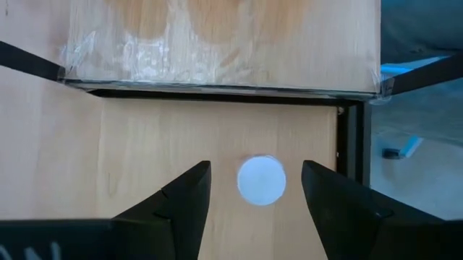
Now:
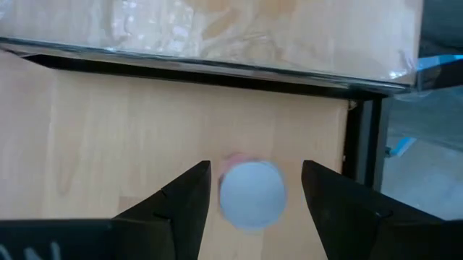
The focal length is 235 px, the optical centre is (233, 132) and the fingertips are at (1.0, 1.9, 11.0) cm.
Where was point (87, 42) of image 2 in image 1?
[135, 78]
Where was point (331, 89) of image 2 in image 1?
[319, 99]
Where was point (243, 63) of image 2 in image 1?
[248, 85]
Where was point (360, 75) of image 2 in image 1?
[337, 87]
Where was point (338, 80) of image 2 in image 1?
[321, 93]
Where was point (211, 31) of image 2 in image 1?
[223, 64]
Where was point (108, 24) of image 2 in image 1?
[149, 64]
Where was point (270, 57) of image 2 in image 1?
[268, 79]
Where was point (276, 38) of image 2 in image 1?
[271, 65]
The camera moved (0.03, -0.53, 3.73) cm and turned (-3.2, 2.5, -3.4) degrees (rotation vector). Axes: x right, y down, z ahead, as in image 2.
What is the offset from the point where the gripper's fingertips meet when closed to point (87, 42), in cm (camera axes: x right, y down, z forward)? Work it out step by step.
Same point in image 1: (135, 78)
Lens distortion: small
Corrected for the turn = (135, 78) rotated by (3.2, -2.5, 3.4) degrees = (125, 57)
Disparity in x = 125 - 87 = 38 px
Pixels from centre = 125 - 233 = -108 px
Depth = (focal length * move right - pixels from centre * move ahead) / disparity = (235 * 0.03 - (-108) * 3.73) / 38 = (7.05 - (-402.84)) / 38 = 409.89 / 38 = 10.8 cm
Right of the camera = (x - centre x) * depth / focal length = (87 - 233) * 10.8 / 235 = -6.7 cm
Down from the camera = (y - centre y) * depth / focal length = (42 - 132) * 10.8 / 235 = -4.1 cm
From the fingertips = (right, down, depth) - fingertips = (-6.7, -4.1, 10.8) - (1.0, 1.9, 11.0) = (-7.7, -6.0, -0.2) cm
Between the fingers? no
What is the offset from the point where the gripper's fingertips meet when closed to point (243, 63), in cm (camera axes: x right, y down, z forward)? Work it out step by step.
Same point in image 1: (248, 85)
Lens distortion: small
Corrected for the turn = (248, 85) rotated by (3.2, -2.5, 3.4) degrees = (241, 72)
Disparity in y = 72 - 63 = 9 px, too small to triangulate
Estimated depth ≈ 10.9 cm
Right of the camera = (x - centre x) * depth / focal length = (243 - 233) * 10.9 / 235 = 0.5 cm
Down from the camera = (y - centre y) * depth / focal length = (63 - 132) * 10.9 / 235 = -3.2 cm
From the fingertips = (right, down, depth) - fingertips = (0.5, -3.2, 10.9) - (1.0, 1.9, 11.0) = (-0.5, -5.1, -0.1) cm
Between the fingers? no
